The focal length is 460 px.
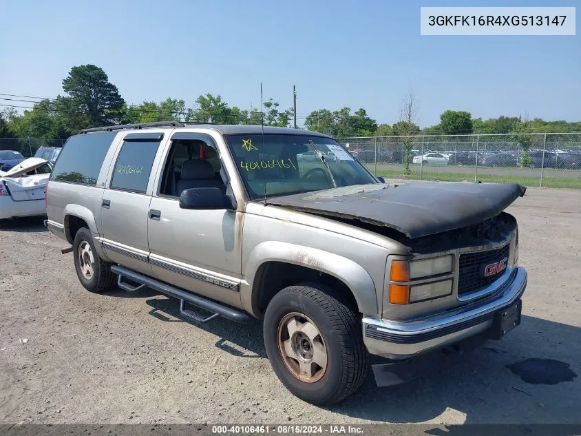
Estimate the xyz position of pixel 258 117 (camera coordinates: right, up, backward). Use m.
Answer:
(-0.36, 1.14, -5.25)

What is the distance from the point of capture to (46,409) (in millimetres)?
3328

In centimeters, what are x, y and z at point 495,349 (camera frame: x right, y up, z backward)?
(182, -117, -412)

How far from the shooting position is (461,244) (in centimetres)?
305

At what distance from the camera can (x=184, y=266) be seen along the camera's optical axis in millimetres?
4145

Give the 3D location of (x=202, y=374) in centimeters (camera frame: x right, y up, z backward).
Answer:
(-72, -128, -379)

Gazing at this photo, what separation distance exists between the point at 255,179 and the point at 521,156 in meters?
23.5

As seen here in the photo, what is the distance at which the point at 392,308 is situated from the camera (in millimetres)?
2787

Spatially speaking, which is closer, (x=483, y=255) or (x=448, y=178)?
(x=483, y=255)

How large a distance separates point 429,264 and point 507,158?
24.1 metres

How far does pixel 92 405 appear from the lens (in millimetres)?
3359

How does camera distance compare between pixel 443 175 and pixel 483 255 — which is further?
pixel 443 175

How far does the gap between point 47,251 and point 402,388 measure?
23.3 ft

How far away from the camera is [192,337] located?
450 cm

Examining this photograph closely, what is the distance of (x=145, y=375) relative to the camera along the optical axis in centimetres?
379

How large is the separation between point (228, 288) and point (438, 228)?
5.87 feet

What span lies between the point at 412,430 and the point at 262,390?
3.71 ft

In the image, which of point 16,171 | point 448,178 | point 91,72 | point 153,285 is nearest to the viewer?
point 153,285

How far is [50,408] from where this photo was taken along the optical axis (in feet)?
10.9

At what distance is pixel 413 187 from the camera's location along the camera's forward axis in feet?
13.1

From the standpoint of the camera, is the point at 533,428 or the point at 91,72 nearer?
the point at 533,428

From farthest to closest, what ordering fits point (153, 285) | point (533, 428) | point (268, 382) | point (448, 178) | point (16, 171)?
point (448, 178) > point (16, 171) > point (153, 285) > point (268, 382) > point (533, 428)

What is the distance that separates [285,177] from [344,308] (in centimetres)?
155
